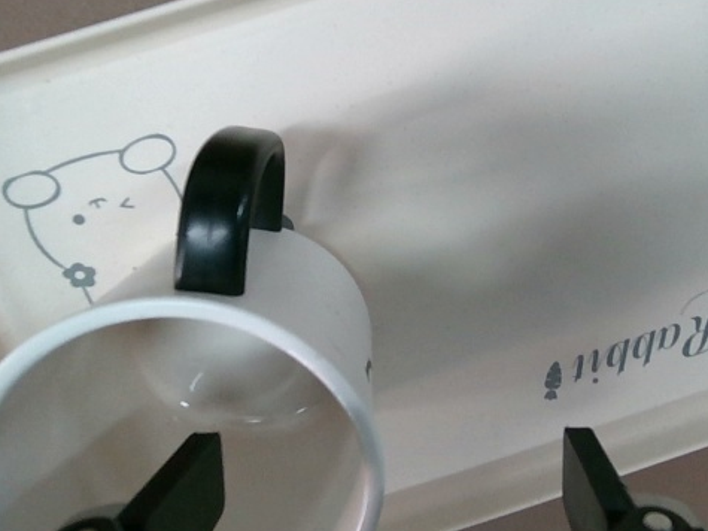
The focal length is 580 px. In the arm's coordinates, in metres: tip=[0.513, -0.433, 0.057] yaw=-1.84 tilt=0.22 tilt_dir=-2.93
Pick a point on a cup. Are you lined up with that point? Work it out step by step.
Cup: at (81, 412)
Going straight down, the gripper lands at: (389, 342)
Error right in the image ~ -0.088 m
Error up in the image ~ 0.012 m, ignoring height (the point only appears below the landing spot because of the viewpoint)
Image right, in the arm's axes = (cos(yaw), sin(yaw)) = (cos(-1.84), sin(-1.84)) = (-0.266, -0.964)
Image up, in the arm's axes = (-sin(yaw), cos(yaw)) = (0.964, -0.266)
Move = error right * image right + error up * image up = -0.088 * (-0.266, -0.964) + 0.012 * (0.964, -0.266) = (0.035, 0.082) m
Goal = tip + move = (0.513, -0.433) + (0.035, 0.082) = (0.548, -0.351) m
Length of the move = sqrt(0.035**2 + 0.082**2) = 0.089 m
Lined up (within 0.02 m)? 0.089 >= 0.02, so no
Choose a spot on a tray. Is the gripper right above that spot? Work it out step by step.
Tray: at (532, 99)
Going straight down, the gripper lands at: (389, 342)
Error right in the image ~ 0.055 m
Error up in the image ~ 0.091 m
Image right, in the arm's axes = (cos(yaw), sin(yaw)) = (cos(-1.84), sin(-1.84)) = (-0.266, -0.964)
Image up, in the arm's axes = (-sin(yaw), cos(yaw)) = (0.964, -0.266)
Move = error right * image right + error up * image up = 0.055 * (-0.266, -0.964) + 0.091 * (0.964, -0.266) = (0.073, -0.077) m
Goal = tip + move = (0.513, -0.433) + (0.073, -0.077) = (0.586, -0.510) m
Length of the move = sqrt(0.073**2 + (-0.077)**2) = 0.106 m
Lined up (within 0.02 m)? 0.106 >= 0.02, so no
